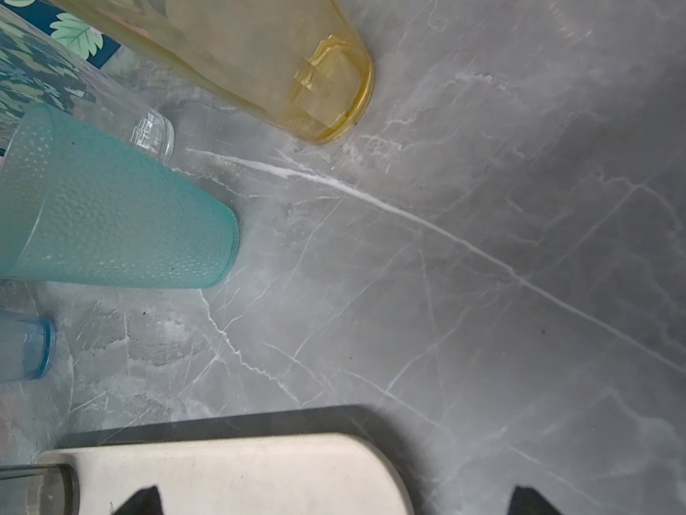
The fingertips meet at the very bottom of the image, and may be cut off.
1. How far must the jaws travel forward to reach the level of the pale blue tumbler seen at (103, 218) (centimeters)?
12.0 cm
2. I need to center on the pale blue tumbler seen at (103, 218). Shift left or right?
left
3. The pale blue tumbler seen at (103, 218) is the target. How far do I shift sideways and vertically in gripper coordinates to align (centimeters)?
left by 10.5 cm, then up by 2.8 cm
